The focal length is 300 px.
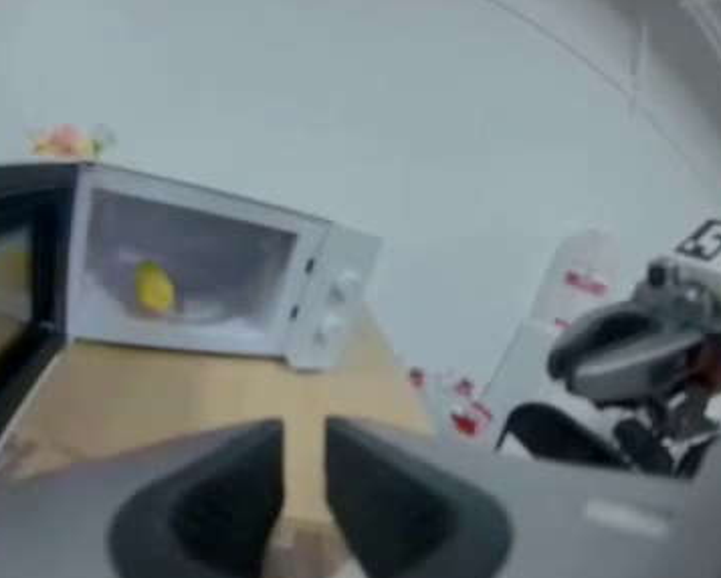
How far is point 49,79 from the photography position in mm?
705

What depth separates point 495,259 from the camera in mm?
1346

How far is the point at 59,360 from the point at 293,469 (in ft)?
1.060

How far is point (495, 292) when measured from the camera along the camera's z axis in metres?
1.392

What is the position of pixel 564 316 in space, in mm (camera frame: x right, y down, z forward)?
(946, 133, 1334)

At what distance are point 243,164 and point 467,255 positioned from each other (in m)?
0.992

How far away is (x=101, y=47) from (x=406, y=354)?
1883mm

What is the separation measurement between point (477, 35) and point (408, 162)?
26.44 inches

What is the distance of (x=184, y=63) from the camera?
86.1 cm

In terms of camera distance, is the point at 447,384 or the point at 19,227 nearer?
the point at 19,227

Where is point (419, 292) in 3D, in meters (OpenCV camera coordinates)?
(0.248, 0.014, 1.305)

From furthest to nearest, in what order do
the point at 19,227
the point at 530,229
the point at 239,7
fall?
the point at 530,229, the point at 239,7, the point at 19,227

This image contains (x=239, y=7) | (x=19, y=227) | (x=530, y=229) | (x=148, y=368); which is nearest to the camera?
(x=19, y=227)

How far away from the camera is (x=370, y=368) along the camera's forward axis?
61.3 centimetres

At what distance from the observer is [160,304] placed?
361mm

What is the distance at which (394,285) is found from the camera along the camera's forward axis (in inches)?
50.16

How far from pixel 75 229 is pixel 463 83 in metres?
1.377

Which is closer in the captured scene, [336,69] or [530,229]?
[336,69]

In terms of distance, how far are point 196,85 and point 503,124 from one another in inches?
49.75

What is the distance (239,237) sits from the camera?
575mm

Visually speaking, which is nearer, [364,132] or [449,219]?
[364,132]

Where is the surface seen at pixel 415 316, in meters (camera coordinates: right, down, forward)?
(0.236, 0.118, 1.330)

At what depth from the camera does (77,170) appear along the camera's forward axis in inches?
8.88
